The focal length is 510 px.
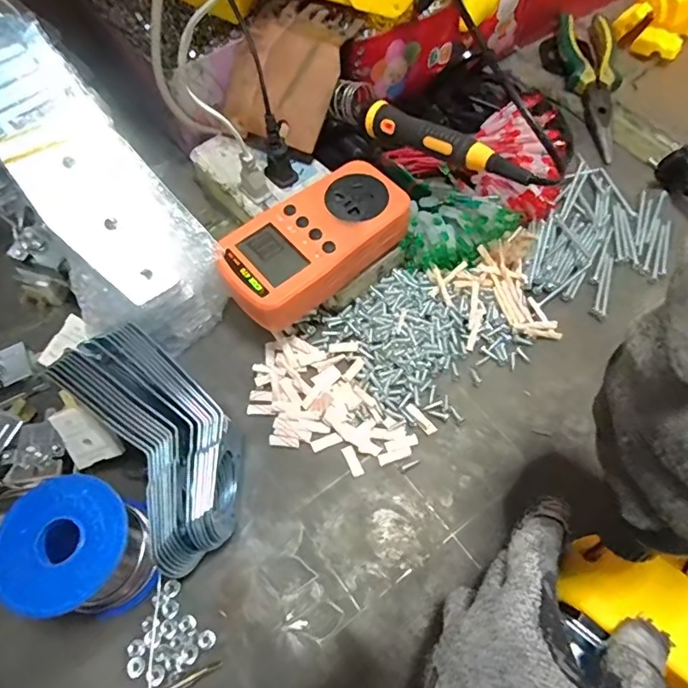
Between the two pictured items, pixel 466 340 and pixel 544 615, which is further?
pixel 466 340

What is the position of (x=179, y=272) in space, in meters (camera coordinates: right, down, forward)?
(-0.101, -0.044, 0.311)

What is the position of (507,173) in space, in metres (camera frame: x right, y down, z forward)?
(0.099, -0.103, 0.307)

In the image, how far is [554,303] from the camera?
37.2 centimetres

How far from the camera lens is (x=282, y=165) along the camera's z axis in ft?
1.25

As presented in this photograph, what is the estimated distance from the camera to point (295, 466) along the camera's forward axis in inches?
12.56

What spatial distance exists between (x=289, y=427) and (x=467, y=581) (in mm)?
139

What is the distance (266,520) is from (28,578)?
4.75 inches

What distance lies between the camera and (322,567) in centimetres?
28.9

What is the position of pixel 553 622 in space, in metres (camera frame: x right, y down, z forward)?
(0.081, 0.109, 0.197)

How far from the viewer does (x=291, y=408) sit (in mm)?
334

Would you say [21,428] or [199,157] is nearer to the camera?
[21,428]

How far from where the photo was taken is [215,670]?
26.6cm

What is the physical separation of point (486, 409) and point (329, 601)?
152 mm

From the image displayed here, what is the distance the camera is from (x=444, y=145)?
0.33m

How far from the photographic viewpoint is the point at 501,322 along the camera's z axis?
1.173ft

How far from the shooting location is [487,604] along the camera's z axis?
215 mm

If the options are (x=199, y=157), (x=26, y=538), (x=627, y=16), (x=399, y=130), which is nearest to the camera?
(x=26, y=538)

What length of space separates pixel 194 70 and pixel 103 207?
163mm

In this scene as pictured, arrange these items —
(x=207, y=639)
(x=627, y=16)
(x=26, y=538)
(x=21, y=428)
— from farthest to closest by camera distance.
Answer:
1. (x=627, y=16)
2. (x=21, y=428)
3. (x=207, y=639)
4. (x=26, y=538)

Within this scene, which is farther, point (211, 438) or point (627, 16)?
point (627, 16)

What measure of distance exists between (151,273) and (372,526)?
7.90 inches

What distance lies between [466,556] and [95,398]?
0.23m
